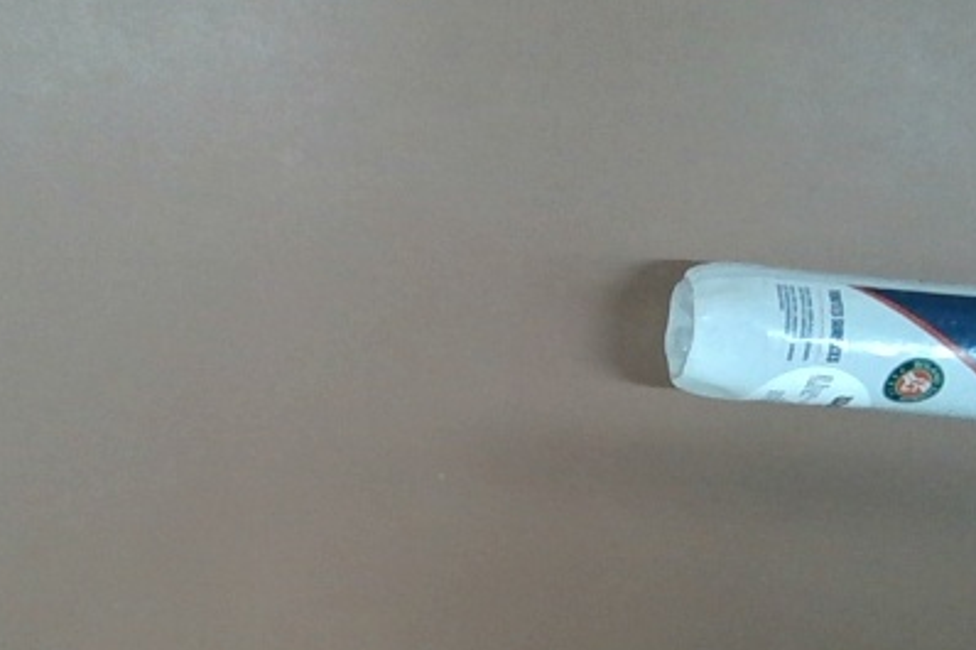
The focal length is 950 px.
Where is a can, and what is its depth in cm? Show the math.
Position in the image: (754, 334)
Edges: (883, 407), (895, 280)
Apparent size = √((895 - 883)² + (407 - 280)²) = 128 px
Actual size ≈ 6.8 cm
Depth = focal length × actual size / apparent size = 950 × 6.8 / 128 = 50.5 cm
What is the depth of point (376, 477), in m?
0.60
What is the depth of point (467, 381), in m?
0.58
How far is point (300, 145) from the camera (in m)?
0.55
